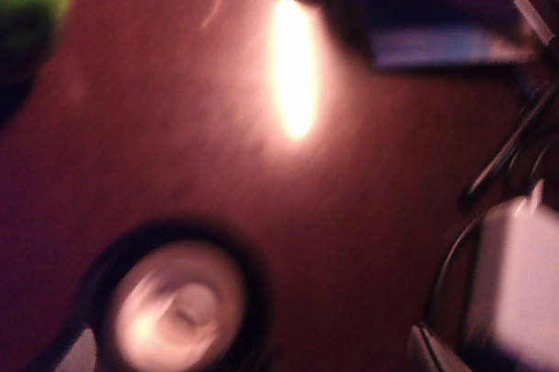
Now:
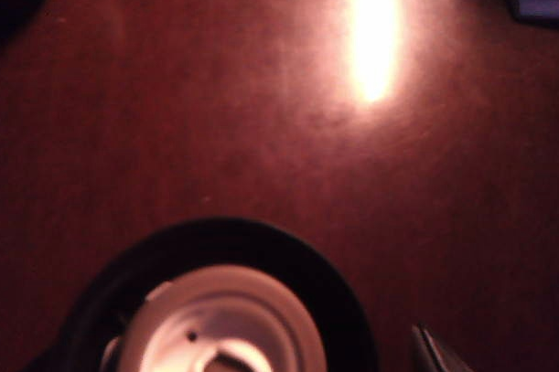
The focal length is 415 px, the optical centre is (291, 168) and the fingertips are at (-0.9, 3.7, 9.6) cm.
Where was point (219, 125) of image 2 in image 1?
[170, 159]
